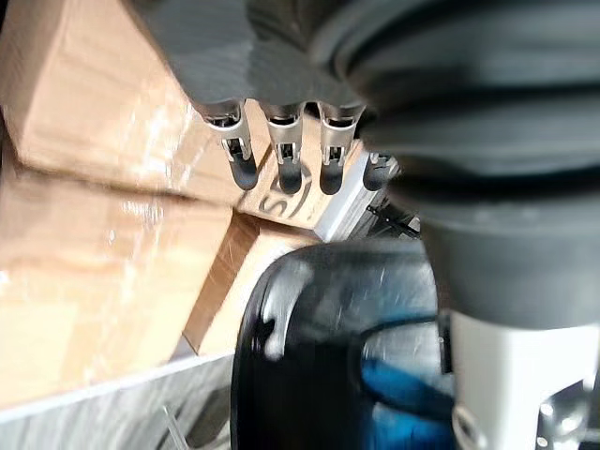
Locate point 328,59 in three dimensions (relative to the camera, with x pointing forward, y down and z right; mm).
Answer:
(59, -37, 4)

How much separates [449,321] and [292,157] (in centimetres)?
12.3

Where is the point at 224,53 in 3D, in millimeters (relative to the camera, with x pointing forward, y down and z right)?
(67, -43, -20)

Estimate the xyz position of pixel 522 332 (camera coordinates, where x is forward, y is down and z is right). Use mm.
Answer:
(53, 18, 40)

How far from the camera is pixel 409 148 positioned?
5.5cm

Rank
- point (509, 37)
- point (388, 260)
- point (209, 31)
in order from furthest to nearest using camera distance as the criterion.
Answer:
point (388, 260) → point (209, 31) → point (509, 37)

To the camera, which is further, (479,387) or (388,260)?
(388,260)

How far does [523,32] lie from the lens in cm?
3.6

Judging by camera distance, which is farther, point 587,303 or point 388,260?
point 388,260

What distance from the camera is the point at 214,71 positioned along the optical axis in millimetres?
74

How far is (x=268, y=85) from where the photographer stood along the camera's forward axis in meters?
0.077

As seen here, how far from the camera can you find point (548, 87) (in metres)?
0.041

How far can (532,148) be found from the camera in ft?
0.140

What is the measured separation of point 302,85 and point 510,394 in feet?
0.283

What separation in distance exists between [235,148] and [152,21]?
7.9 centimetres

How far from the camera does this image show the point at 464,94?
45 mm

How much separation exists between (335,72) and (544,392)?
7.8 cm

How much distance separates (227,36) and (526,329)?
8.5 centimetres

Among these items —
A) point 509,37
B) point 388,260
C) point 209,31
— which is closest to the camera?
point 509,37

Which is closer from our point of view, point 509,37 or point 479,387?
point 509,37

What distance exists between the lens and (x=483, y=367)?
2.36 inches

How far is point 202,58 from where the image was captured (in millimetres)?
70

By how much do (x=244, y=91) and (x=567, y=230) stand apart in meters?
0.081
